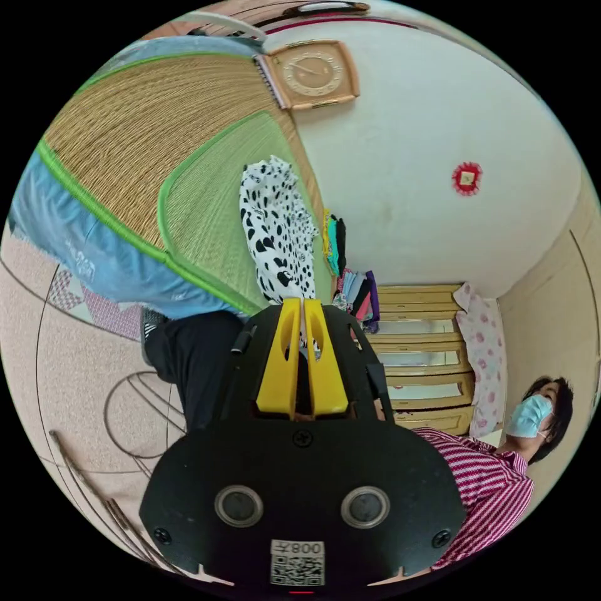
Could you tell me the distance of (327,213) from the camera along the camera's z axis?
1186 millimetres

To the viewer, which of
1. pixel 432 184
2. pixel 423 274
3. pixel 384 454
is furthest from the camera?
pixel 423 274

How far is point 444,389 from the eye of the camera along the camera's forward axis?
57.97 inches

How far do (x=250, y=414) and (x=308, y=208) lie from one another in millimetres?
998

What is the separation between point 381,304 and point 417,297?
1.651 feet

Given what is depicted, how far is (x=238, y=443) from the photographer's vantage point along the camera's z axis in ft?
0.14

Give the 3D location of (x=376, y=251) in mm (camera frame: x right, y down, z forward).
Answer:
(720, -528, 1594)

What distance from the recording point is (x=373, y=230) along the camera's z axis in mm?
1343

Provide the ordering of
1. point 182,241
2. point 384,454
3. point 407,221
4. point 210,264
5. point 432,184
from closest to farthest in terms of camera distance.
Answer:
point 384,454 < point 182,241 < point 210,264 < point 432,184 < point 407,221

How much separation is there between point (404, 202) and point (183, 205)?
4.466ft

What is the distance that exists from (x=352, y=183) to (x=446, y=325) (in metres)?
1.95

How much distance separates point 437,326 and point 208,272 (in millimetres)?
2384

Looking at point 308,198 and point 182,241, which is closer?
point 182,241

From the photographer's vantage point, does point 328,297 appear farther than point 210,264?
Yes

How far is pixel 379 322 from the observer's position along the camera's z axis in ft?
6.62

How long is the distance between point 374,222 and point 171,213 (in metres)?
1.41

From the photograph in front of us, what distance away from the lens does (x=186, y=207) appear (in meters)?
0.23

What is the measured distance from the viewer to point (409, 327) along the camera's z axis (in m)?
1.90

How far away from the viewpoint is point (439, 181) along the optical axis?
77.6 cm

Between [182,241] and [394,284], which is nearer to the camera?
[182,241]

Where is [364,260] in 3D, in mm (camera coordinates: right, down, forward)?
(635, -477, 1738)

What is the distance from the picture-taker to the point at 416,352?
1782 millimetres

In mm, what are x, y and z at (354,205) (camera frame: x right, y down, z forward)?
(378, -740, 1138)
